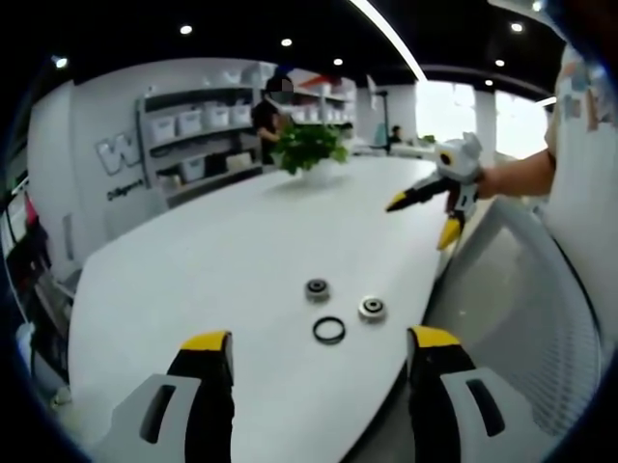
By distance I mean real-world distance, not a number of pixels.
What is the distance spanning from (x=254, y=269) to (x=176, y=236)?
0.420 meters

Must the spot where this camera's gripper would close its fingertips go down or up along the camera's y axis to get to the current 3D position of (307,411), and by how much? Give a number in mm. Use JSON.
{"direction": "down", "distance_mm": 134}

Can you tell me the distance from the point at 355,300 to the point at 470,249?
0.215m

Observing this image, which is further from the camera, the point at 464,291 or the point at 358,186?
the point at 358,186

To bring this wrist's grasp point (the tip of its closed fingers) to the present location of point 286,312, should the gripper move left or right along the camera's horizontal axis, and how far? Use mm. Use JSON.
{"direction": "left", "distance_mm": 51}

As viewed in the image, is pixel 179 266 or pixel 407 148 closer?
pixel 179 266

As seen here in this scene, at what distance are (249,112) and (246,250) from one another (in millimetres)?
2293

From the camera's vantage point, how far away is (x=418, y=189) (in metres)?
0.336

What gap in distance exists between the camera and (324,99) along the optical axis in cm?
304.3

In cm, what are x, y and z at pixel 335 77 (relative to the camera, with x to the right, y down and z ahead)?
(43.2, -358.8, 357.4)

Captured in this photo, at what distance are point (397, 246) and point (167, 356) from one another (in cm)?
50.2

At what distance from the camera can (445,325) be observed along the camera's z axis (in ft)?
0.824

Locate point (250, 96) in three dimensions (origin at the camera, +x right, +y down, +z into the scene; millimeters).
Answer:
(-929, -1991, 2306)

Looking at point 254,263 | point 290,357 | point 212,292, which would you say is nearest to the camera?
point 290,357

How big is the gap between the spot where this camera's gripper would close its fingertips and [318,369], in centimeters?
14.6

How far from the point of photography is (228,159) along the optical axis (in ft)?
7.318

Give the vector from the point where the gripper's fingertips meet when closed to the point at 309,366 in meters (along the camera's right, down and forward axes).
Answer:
(-0.012, 0.103, 0.107)

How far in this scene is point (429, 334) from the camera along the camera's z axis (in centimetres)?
8.9

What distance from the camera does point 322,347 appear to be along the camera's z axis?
24.5 cm

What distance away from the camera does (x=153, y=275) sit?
40.8 cm

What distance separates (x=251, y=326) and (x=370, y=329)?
0.579 feet

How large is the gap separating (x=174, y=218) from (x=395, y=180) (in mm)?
1093

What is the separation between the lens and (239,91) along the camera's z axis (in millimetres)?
1958

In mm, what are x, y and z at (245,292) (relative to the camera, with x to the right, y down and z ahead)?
(-129, 101, 352)

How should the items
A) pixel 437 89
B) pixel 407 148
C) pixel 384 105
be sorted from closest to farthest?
pixel 384 105
pixel 407 148
pixel 437 89

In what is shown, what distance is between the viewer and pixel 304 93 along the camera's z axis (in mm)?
2659

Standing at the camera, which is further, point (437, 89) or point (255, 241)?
point (437, 89)
